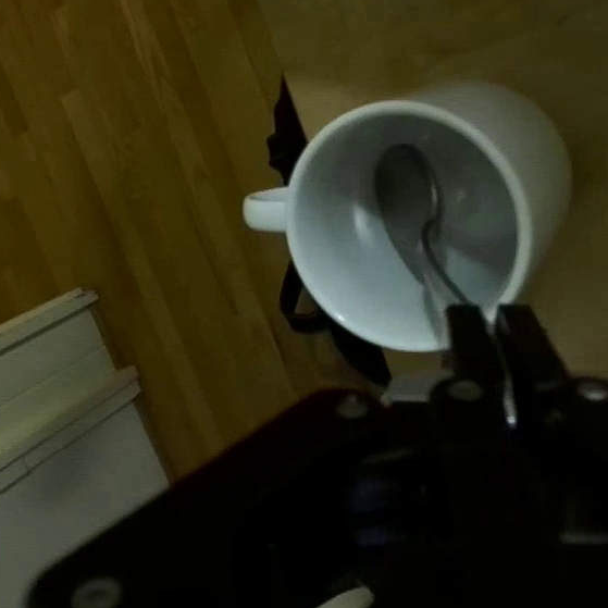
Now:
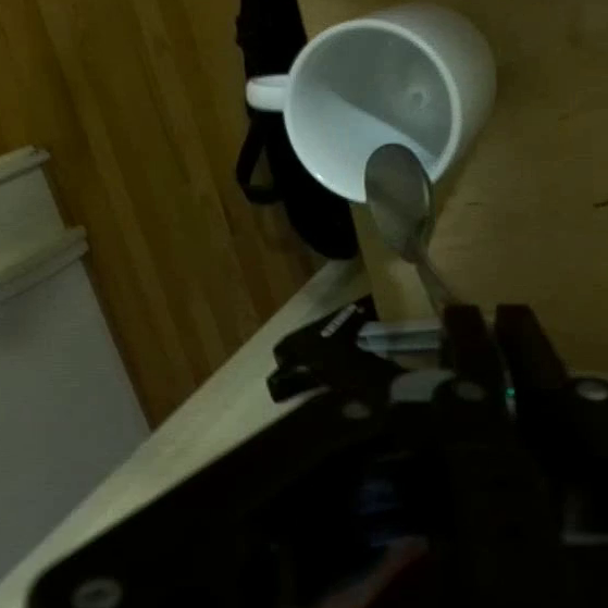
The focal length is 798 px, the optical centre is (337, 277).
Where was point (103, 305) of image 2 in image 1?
[158, 446]
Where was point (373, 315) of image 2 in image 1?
hidden
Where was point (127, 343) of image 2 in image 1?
hidden
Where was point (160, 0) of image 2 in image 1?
[197, 132]
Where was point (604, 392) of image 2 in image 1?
on the gripper
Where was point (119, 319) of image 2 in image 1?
[174, 461]
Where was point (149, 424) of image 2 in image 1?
hidden
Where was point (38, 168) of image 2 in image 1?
[87, 309]
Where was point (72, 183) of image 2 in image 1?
[121, 322]
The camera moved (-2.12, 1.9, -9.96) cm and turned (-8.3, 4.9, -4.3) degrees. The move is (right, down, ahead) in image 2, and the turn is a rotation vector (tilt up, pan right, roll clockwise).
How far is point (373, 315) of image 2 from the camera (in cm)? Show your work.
In image 1: hidden, so can't triangulate
Estimated depth ≈ 51.7 cm
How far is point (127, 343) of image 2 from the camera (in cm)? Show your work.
In image 1: hidden, so can't triangulate
Estimated depth ≈ 190.3 cm
